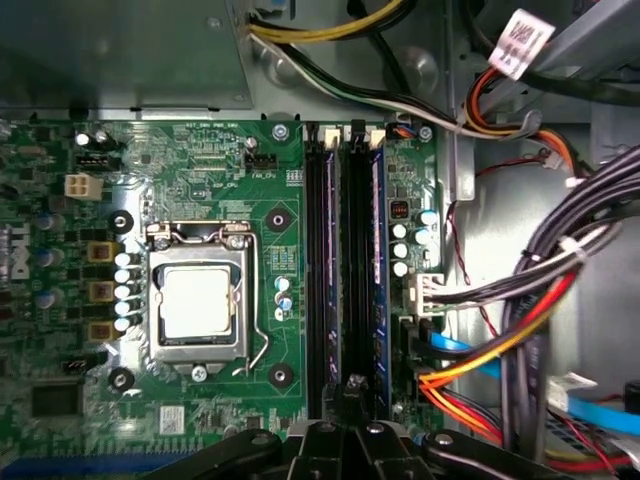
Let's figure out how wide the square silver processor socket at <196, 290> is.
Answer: 3.1 centimeters
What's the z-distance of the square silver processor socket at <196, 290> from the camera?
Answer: 18.4 centimeters
